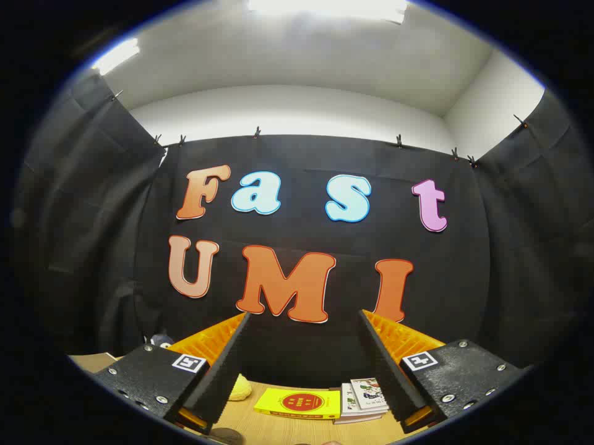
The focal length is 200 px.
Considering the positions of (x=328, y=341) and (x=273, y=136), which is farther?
(x=273, y=136)

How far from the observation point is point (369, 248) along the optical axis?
75.1cm

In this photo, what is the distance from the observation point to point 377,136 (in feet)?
4.88

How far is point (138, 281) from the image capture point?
32.94 inches

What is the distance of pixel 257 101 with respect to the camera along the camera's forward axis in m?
1.66

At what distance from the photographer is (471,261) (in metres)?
0.66

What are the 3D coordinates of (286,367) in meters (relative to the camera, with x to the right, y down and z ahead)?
(-0.050, 0.656, 0.605)

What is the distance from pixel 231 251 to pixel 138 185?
864mm

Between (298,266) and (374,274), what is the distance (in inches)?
11.56

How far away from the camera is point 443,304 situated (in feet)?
2.03

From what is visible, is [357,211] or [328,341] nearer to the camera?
[328,341]

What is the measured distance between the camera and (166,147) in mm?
1227

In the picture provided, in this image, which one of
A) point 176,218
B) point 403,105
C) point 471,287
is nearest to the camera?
point 471,287

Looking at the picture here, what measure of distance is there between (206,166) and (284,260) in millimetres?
778

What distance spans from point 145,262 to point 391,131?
2.18 metres

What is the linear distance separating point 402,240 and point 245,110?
1.81 metres

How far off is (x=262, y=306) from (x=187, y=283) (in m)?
0.39

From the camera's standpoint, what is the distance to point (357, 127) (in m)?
1.53

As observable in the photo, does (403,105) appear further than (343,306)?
Yes

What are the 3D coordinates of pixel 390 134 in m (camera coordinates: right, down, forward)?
(0.815, -0.909, 1.505)

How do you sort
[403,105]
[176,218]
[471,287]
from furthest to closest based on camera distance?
1. [403,105]
2. [176,218]
3. [471,287]

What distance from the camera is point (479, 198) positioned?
2.488ft

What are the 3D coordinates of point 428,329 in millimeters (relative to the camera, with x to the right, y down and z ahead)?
(536, 499, 590)
